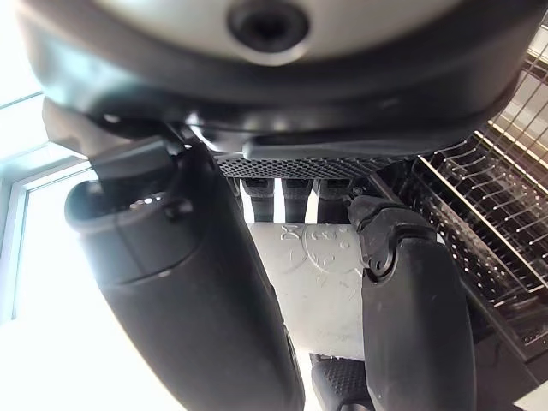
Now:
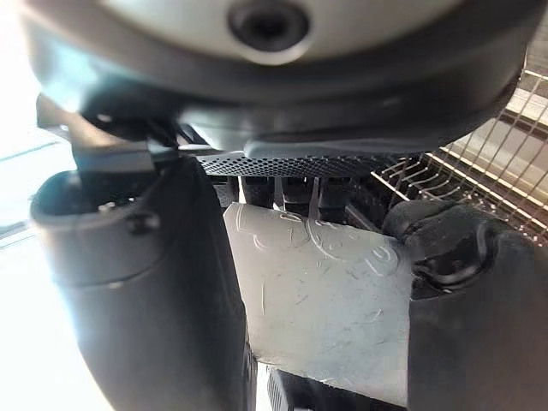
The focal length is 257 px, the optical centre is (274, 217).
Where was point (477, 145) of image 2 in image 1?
[513, 111]
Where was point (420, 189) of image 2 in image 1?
[446, 157]
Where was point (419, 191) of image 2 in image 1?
[444, 159]
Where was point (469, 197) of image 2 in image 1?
[494, 167]
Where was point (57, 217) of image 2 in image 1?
moved
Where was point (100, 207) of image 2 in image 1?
moved
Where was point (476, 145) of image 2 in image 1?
[512, 110]
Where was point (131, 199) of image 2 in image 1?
moved
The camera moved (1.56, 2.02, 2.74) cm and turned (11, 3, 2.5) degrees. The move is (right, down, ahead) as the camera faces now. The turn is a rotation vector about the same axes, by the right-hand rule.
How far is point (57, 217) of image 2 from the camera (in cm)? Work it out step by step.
In image 1: it moved, so can't triangulate
Depth by eye ≈ 4.7 cm
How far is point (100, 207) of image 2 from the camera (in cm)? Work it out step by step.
In image 1: it moved, so can't triangulate
Depth by eye ≈ 5.2 cm
